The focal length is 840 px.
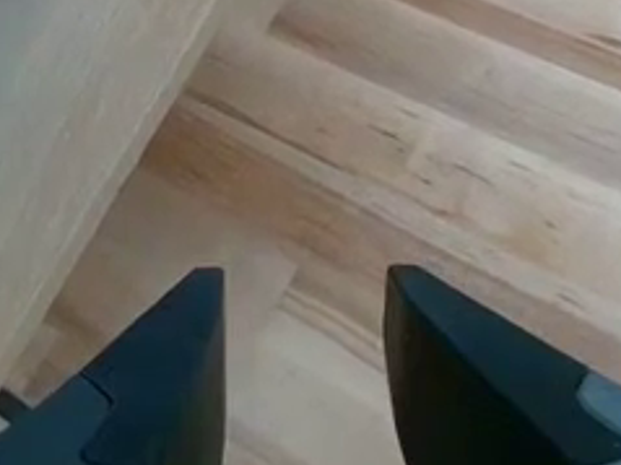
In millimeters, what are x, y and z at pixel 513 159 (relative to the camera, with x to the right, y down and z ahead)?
(92, -34, 395)

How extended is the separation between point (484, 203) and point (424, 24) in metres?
0.095

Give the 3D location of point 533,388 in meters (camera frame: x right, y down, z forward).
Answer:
(0.018, 0.013, 0.074)

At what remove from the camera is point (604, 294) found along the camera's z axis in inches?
14.86

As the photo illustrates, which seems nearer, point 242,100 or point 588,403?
point 588,403

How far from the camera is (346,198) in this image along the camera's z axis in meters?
0.401

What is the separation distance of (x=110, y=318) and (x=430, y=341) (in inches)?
13.23

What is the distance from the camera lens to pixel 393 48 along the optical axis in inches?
16.31

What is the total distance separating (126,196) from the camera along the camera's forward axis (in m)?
0.417

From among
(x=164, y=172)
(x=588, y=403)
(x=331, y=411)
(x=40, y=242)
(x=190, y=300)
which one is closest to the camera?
(x=588, y=403)

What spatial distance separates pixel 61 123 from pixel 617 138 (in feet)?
0.824

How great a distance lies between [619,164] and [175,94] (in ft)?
0.707

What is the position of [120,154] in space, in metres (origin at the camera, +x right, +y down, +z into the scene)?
(-0.060, -0.025, 0.262)

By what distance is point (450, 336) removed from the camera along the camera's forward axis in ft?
0.278

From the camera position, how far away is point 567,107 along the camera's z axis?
39.6 centimetres

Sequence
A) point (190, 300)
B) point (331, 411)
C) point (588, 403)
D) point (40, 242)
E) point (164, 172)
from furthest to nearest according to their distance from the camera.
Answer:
point (164, 172), point (331, 411), point (40, 242), point (190, 300), point (588, 403)

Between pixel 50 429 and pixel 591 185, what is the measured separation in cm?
35.5

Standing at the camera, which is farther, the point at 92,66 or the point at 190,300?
the point at 92,66

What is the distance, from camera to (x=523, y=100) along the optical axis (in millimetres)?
400

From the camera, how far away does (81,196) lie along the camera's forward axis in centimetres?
26.1

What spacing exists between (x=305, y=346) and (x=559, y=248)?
12.1 cm

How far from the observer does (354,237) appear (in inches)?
15.63

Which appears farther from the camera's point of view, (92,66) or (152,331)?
(92,66)
